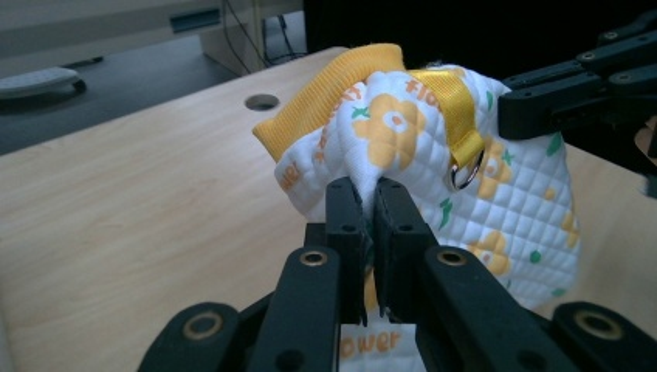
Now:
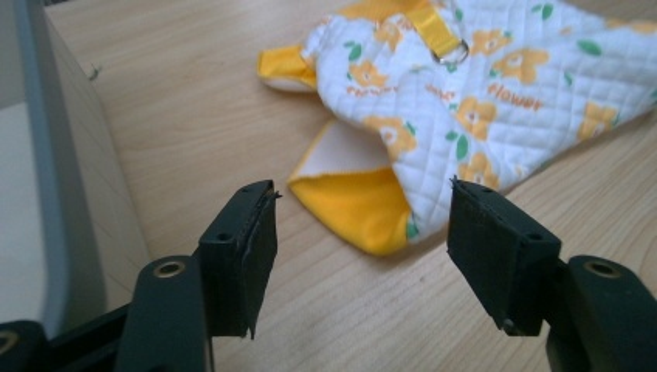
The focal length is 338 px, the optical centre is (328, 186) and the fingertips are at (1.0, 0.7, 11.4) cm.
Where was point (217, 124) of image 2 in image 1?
[111, 290]
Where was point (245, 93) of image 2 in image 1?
[140, 255]
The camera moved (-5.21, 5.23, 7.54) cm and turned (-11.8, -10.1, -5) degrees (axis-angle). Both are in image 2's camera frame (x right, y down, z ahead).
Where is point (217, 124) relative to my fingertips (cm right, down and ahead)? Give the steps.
In image 1: (111, 290)
Lens distortion: small
Without the rotation = (111, 290) rotated by (11.8, 10.1, 5) degrees = (189, 197)
Shift in y = 197 − 124 = 73 px
Pixels from centre = 197 − 186 = 11 px
Depth = (focal length × move down − pixels from centre × move ahead) ÷ shift = (338 × 5.23 − 11 × 7.54) ÷ 73 = (1767.74 − 82.94) ÷ 73 = 1684.8 ÷ 73 = 23.1 cm
Right of the camera = (x − centre x) × depth ÷ focal length = (217 − 328) × 23.1 ÷ 338 = -7.6 cm
Down from the camera = (y − centre y) × depth ÷ focal length = (124 − 186) × 23.1 ÷ 338 = -4.2 cm
Offset = (right, down, depth) − fingertips = (-7.6, -4.2, 23.1) − (1.0, 0.7, 11.4) = (-8.6, -4.9, 11.7) cm
If I closed now, would that point be between the fingertips? no
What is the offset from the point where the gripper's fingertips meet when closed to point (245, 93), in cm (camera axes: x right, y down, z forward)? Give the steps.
In image 1: (140, 255)
Lens distortion: small
Without the rotation = (140, 255) rotated by (11.8, 10.1, 5) degrees = (212, 169)
Shift in y = 169 − 93 = 76 px
Pixels from centre = 169 − 186 = -17 px
Depth = (focal length × move down − pixels from centre × move ahead) ÷ shift = (338 × 5.23 − (-17) × 7.54) ÷ 76 = (1767.74 − (-128.18)) ÷ 76 = 1895.92 ÷ 76 = 24.9 cm
Right of the camera = (x − centre x) × depth ÷ focal length = (245 − 328) × 24.9 ÷ 338 = -6.1 cm
Down from the camera = (y − centre y) × depth ÷ focal length = (93 − 186) × 24.9 ÷ 338 = -6.9 cm
Offset = (right, down, depth) − fingertips = (-6.1, -6.9, 24.9) − (1.0, 0.7, 11.4) = (-7.1, -7.6, 13.5) cm
If I closed now, would that point be between the fingertips? no
